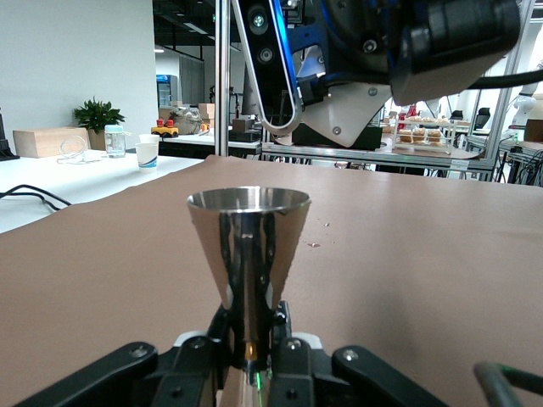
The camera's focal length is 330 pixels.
Give me the range from the camera to the spot at (x=381, y=49). Use a full sentence. -> Judging by eye, the spot at (x=381, y=49) is 195 millimetres from the camera.
how far is it the spot at (x=218, y=214) to the spot at (x=381, y=49)
Use a full sentence. -> The 3D distance between the spot at (x=218, y=214) and the spot at (x=381, y=49) comes to 154 millimetres.
Estimate the distance between the camera and the spot at (x=262, y=41). Use a full sentence. -> The estimated depth of the spot at (x=262, y=41) from the camera is 204 millimetres.
Could you estimate how far the spot at (x=361, y=349) is from the camera? Use a full sentence. -> The spot at (x=361, y=349) appears at a camera distance of 115 millimetres.
Find the depth of the spot at (x=478, y=46). Use a full sentence. -> Looking through the camera, the spot at (x=478, y=46) is about 145 millimetres away.
What distance is the spot at (x=394, y=49) from the camera at? Use a full sentence. -> In this image, the depth of the spot at (x=394, y=49) is roughly 173 millimetres.
How far from the spot at (x=394, y=49) is the spot at (x=467, y=365)? Reply in plain English. -> Straight-line distance, the spot at (x=467, y=365) to the spot at (x=394, y=49): 269 millimetres.
